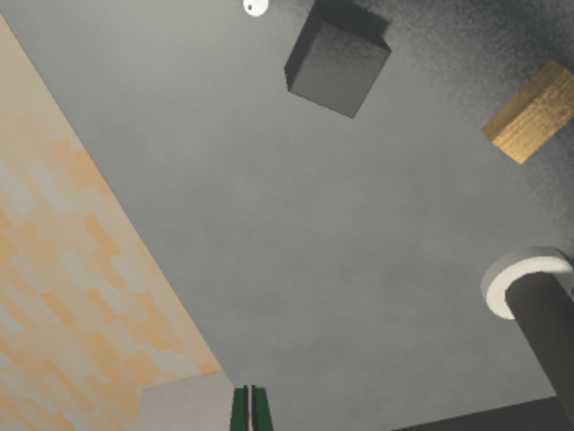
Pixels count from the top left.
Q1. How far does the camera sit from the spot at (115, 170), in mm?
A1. 466 mm

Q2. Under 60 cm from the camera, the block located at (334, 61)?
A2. yes

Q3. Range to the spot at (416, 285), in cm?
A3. 56.9 cm

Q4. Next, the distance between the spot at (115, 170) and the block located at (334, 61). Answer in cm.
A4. 22.3 cm

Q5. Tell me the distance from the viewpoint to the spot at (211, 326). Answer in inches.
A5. 23.1 in

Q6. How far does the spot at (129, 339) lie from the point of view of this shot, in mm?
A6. 1805 mm

